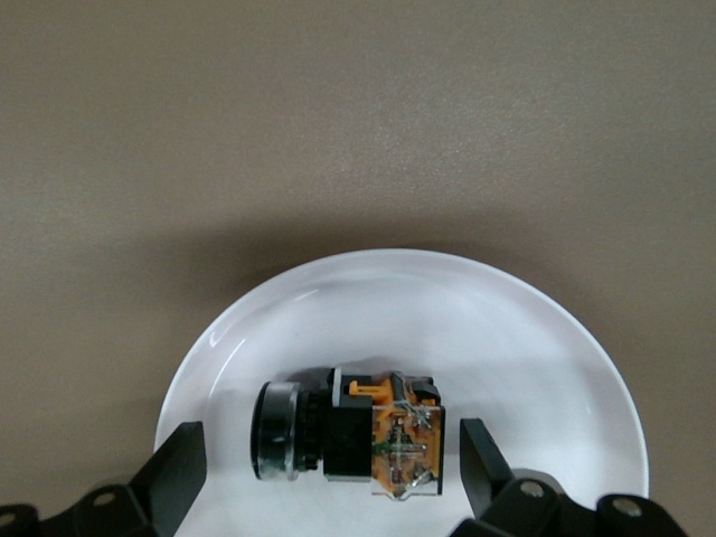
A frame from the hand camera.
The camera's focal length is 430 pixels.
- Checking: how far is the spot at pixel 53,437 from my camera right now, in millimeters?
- That's 189 millimeters.
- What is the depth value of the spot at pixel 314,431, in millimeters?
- I'd say 151 millimeters.
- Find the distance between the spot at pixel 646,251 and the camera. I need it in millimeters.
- Somewhere near 164 millimeters.
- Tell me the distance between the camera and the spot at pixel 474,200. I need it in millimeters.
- I'd estimate 164 millimeters.
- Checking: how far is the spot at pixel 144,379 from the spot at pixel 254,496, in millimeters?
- Roughly 68 millimeters.
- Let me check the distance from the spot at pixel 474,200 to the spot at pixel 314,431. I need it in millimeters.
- Roughly 103 millimeters in a straight line.
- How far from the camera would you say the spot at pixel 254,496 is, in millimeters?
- Depth: 182 millimeters.
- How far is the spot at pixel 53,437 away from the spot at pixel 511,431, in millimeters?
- ~197 millimeters
